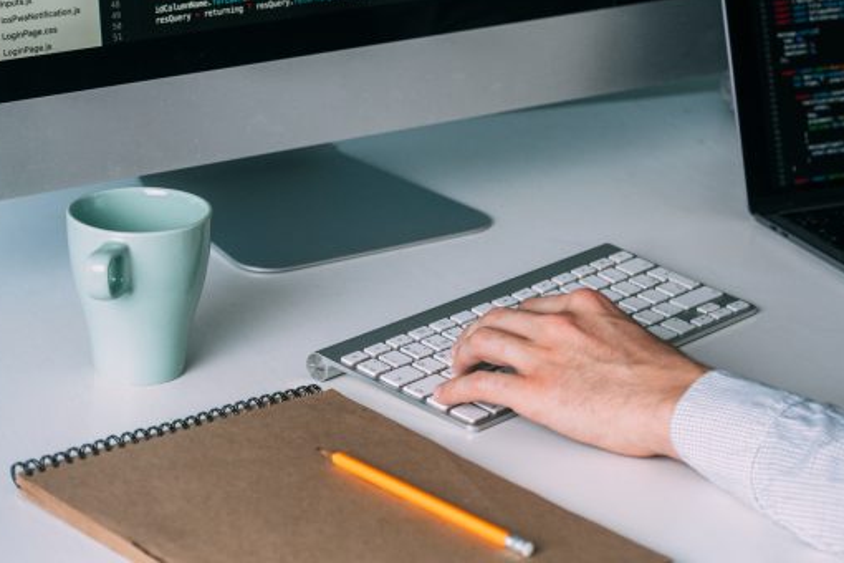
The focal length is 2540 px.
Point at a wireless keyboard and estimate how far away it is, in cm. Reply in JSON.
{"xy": [439, 328], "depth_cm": 139.2}
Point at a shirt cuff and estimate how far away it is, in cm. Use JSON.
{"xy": [725, 428], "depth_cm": 126.6}
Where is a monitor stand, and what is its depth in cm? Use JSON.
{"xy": [316, 209], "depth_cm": 157.8}
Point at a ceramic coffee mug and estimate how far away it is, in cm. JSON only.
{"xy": [139, 277], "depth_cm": 132.2}
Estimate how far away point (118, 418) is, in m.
1.31
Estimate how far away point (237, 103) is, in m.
1.49
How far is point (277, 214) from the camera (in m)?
1.57
